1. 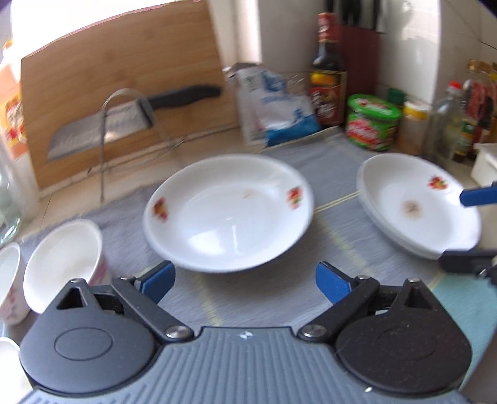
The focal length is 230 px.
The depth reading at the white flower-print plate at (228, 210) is 28.0 centimetres.
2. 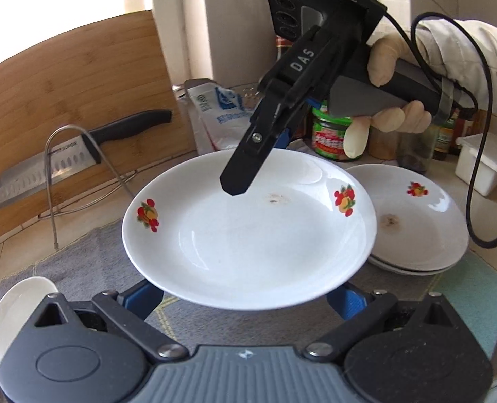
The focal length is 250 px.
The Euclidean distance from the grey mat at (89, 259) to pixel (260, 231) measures 23.4 centimetres.
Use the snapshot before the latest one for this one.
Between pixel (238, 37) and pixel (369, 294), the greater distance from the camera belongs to pixel (238, 37).
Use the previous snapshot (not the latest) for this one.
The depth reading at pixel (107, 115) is 28.2 centimetres.
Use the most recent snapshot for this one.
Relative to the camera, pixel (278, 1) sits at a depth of 15.8 centimetres.
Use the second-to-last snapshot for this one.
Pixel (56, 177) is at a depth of 28.1 centimetres.
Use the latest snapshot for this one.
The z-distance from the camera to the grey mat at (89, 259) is 27.0 centimetres.
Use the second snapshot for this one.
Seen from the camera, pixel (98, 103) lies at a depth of 29.3 centimetres.
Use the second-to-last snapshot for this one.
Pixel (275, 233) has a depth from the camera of 24.5 centimetres.
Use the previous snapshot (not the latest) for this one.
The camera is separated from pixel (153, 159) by 40.2 centimetres.
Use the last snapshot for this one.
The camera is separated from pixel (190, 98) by 39.3 centimetres.
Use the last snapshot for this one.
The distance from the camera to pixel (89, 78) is 28.0 centimetres.
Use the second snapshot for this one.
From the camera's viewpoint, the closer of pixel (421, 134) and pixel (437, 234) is pixel (437, 234).
